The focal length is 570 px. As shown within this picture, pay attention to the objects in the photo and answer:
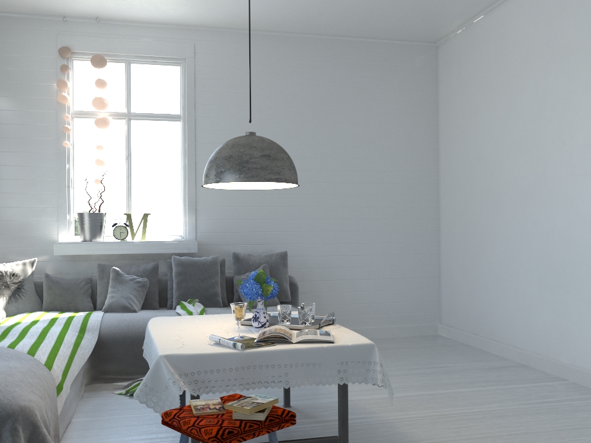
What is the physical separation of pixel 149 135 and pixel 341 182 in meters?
2.33

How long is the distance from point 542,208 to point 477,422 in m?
2.34

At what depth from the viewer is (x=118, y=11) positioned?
19.9 ft

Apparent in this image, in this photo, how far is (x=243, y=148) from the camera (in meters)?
3.27

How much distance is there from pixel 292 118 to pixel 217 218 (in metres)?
1.49

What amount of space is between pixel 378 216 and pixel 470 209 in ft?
3.60

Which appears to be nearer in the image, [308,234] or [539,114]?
[539,114]

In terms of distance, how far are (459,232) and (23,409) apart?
5.20 metres

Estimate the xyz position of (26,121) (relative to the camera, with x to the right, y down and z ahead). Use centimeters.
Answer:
(-290, -108, 611)

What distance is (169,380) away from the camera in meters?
2.68

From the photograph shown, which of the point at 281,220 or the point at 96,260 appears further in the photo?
the point at 281,220

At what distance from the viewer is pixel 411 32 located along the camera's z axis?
686 centimetres

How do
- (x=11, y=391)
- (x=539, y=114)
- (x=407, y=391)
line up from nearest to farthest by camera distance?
(x=11, y=391) → (x=407, y=391) → (x=539, y=114)

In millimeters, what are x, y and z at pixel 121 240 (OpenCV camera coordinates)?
(-1894, 211, 6190)

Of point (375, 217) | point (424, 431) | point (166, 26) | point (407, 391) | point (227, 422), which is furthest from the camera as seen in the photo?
point (375, 217)

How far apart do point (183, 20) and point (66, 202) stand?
2.40 m

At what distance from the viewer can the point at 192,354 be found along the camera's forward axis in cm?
276

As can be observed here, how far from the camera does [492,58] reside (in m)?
6.13

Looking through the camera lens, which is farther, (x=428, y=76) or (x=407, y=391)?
(x=428, y=76)

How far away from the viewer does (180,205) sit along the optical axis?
6556 millimetres

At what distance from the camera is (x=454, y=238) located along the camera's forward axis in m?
6.88

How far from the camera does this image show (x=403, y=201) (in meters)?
7.16

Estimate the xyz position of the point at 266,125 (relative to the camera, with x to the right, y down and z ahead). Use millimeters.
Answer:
(-347, -1140, 6751)
